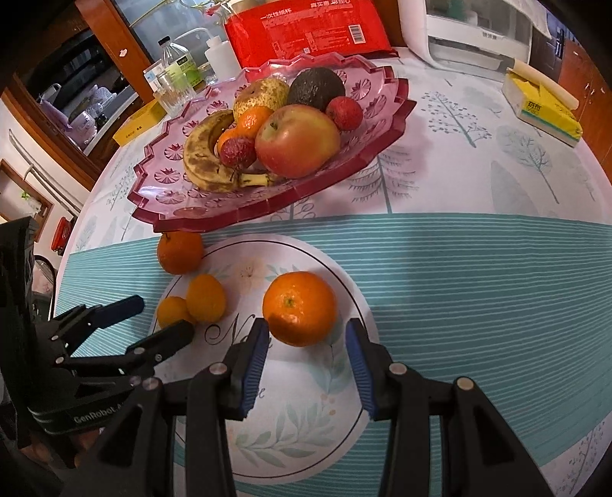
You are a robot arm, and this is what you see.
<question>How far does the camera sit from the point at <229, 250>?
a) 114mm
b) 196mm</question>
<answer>b</answer>
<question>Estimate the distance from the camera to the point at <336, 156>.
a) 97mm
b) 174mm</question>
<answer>b</answer>
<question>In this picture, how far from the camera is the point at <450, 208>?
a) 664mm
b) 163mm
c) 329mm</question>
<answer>b</answer>
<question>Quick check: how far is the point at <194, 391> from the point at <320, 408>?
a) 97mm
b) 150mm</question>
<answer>a</answer>
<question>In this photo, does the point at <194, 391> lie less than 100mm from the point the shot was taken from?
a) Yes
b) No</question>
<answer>a</answer>
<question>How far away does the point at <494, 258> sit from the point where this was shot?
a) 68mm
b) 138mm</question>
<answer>b</answer>
